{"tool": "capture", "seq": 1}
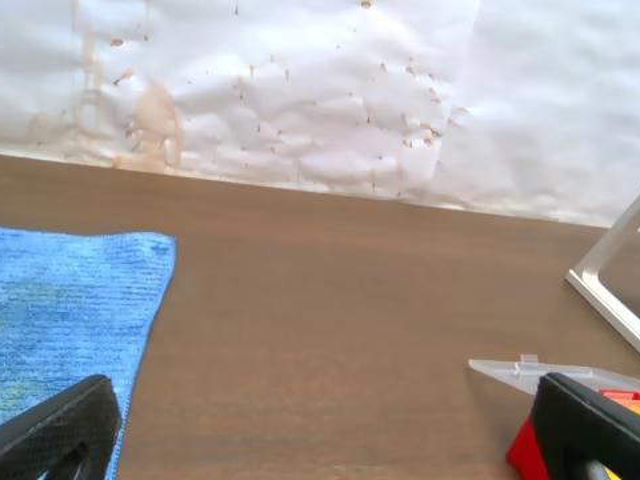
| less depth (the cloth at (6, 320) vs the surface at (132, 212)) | cloth at (6, 320) |
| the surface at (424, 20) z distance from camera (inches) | 22.0 |
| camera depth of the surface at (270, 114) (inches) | 23.4 |
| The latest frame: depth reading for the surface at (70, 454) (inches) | 3.3 |
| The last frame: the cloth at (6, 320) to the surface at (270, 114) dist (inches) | 15.6 |
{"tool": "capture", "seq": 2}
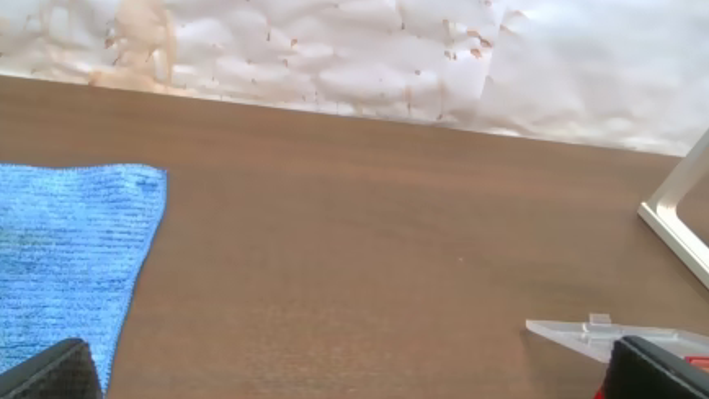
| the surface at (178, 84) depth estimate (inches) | 23.9 |
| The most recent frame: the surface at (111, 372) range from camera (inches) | 11.4 |
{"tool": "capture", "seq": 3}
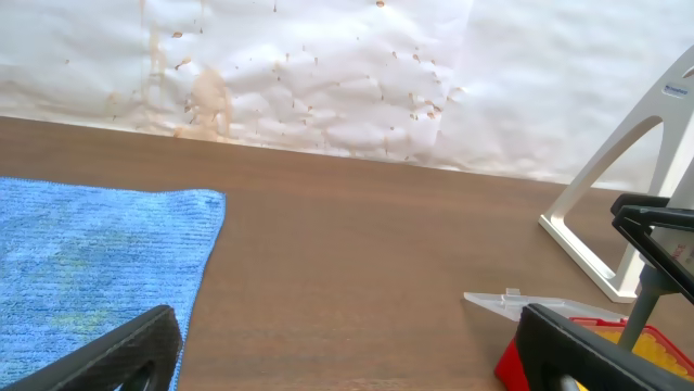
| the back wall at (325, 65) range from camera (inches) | 22.7 |
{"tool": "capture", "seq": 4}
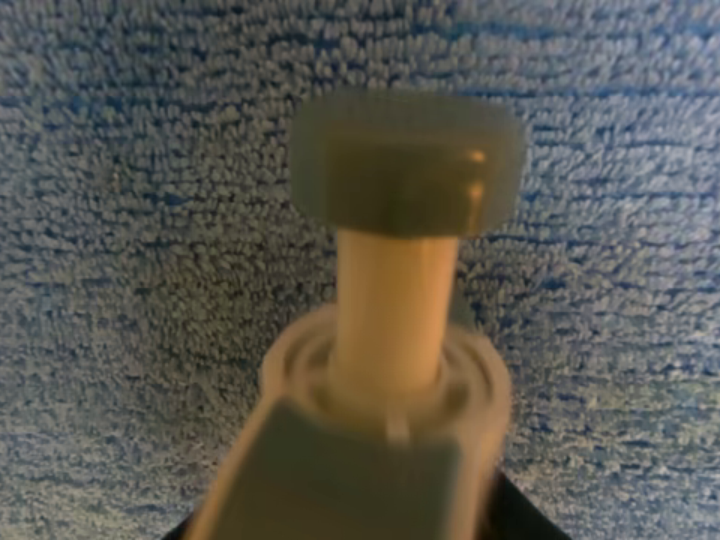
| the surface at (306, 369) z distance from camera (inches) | 3.5 |
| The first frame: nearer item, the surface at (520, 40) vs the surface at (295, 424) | surface at (295, 424) |
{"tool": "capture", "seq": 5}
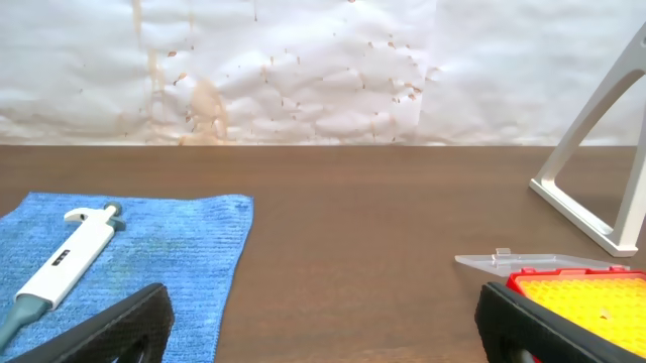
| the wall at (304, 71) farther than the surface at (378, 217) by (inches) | 5.7 |
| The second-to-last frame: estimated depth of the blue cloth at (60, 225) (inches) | 3.6 |
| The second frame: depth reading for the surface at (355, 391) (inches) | 12.2 |
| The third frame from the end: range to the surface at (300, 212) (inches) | 18.3 |
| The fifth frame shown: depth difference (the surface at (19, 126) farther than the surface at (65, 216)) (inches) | 8.1 |
